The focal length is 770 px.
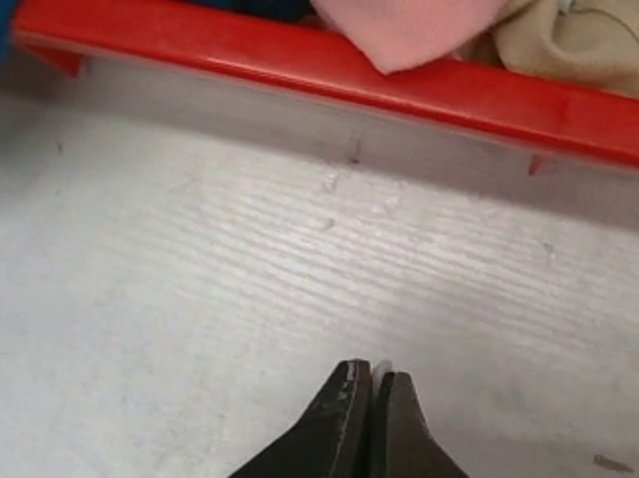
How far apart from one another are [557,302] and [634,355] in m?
0.029

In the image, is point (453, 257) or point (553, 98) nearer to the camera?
point (553, 98)

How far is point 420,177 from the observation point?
0.243 metres

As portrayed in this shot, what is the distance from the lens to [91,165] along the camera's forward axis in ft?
0.850

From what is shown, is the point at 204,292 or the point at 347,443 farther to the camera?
the point at 204,292

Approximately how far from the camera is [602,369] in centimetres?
22.8

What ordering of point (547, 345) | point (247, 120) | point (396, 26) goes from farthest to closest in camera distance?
point (247, 120) > point (547, 345) > point (396, 26)

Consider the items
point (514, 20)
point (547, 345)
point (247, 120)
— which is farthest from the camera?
point (247, 120)

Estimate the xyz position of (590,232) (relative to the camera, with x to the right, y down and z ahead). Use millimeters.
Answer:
(84, -2, 233)

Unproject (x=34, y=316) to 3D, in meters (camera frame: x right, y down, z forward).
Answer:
(-0.091, 0.025, 0.257)

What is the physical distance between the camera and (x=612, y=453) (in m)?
0.224

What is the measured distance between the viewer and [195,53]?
175mm

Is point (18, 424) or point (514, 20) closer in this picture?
point (514, 20)

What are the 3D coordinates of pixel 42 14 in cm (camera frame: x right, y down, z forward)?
(-6.0, -4.9, 18.0)

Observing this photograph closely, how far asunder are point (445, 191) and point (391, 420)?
14.1 cm

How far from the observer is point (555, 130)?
16.1cm

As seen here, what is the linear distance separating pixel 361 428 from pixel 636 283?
15.2 centimetres

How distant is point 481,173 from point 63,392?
15.0 centimetres

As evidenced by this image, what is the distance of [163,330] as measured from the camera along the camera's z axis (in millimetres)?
250

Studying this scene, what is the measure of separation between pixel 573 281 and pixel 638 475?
0.063 m

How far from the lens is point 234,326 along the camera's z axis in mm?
247

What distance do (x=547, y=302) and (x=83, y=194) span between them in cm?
15.2

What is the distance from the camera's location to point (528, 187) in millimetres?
237
